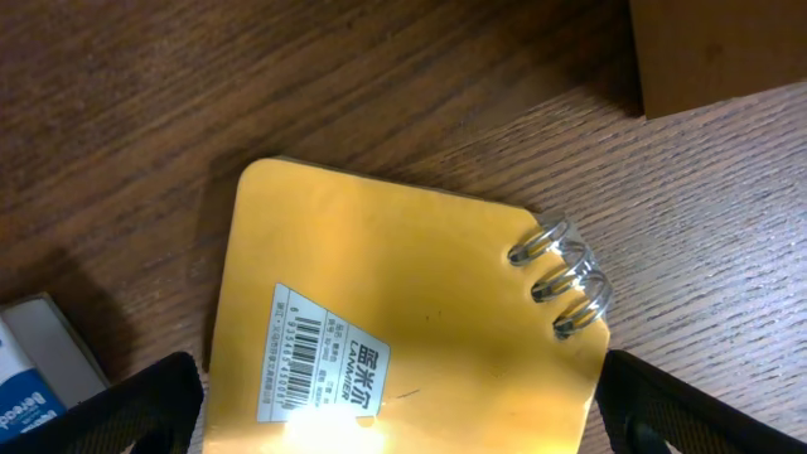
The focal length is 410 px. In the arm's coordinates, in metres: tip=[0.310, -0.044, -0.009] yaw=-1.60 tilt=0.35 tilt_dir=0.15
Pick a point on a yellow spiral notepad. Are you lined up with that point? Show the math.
Yellow spiral notepad: at (416, 290)
Going straight down, the gripper lands at: (401, 372)
Error right in the picture ≈ 0.003 m
Error up in the picture ≈ 0.022 m
Picture right, in the arm's axes = (cos(yaw), sin(yaw)) = (cos(-1.60), sin(-1.60)) = (-0.029, -1.000)
Picture up, in the arm's axes = (-sin(yaw), cos(yaw)) = (1.000, -0.029)
Move = error right · picture right + error up · picture up = 0.003 · (-0.029, -1.000) + 0.022 · (1.000, -0.029) = (0.022, -0.004) m
Target = tip + move = (0.310, -0.044) + (0.022, -0.004) = (0.332, -0.048) m
Length of the move = √(0.022² + (-0.004)²) = 0.022 m
Lined up (within 0.02 m)? 0.022 ≥ 0.02, so no
